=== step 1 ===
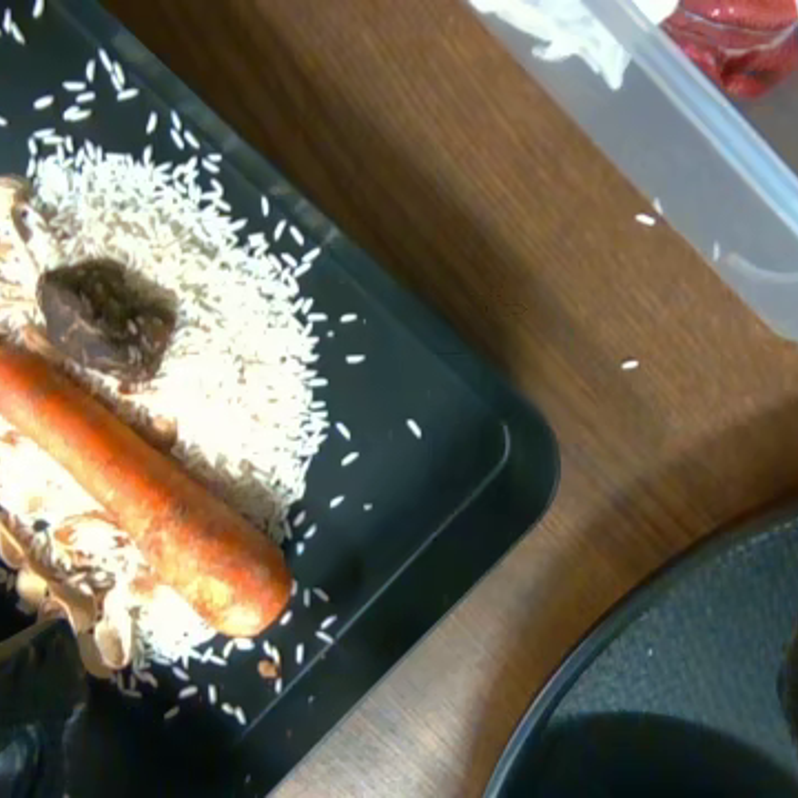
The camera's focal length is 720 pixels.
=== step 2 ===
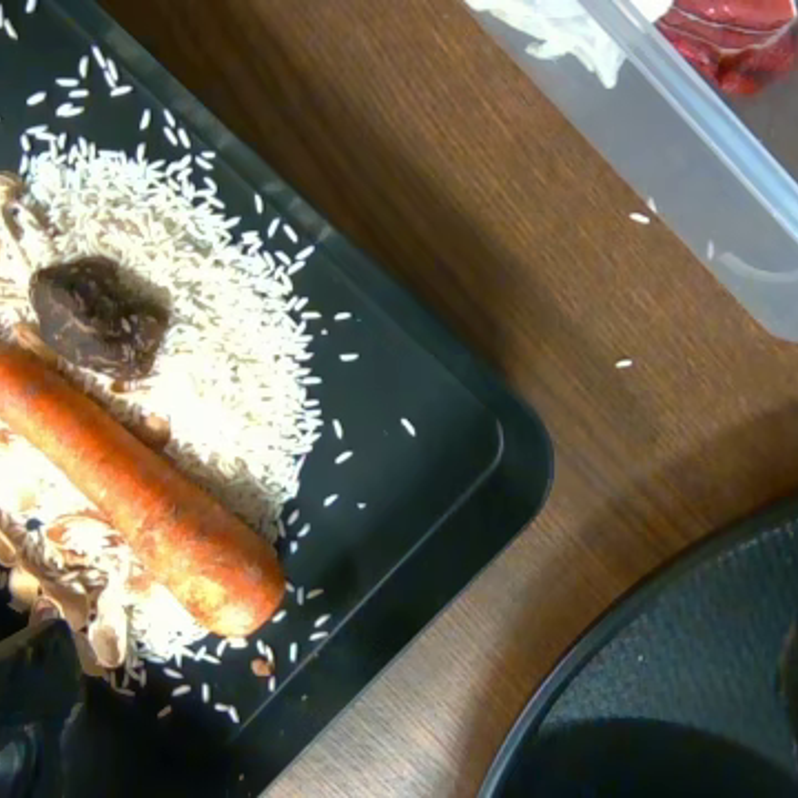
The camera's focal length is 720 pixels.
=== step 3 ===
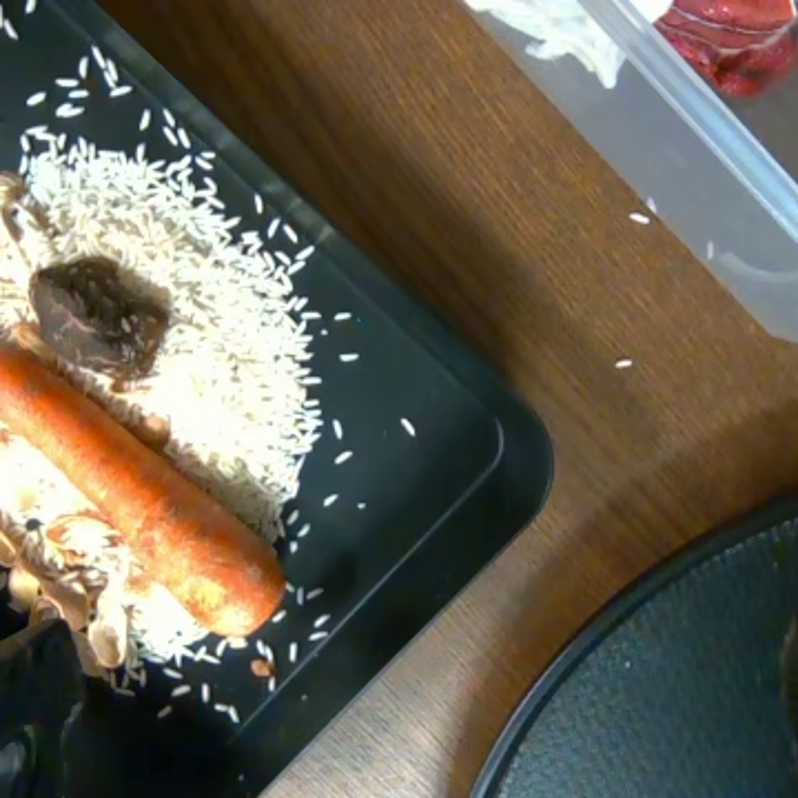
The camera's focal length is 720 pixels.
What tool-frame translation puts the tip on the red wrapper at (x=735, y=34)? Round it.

9 cm to the right, 8 cm up, 18 cm forward

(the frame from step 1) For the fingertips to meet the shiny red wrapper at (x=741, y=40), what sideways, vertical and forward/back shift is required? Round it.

9 cm to the right, 7 cm up, 17 cm forward

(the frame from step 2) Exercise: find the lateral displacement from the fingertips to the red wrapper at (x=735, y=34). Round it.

9 cm to the right

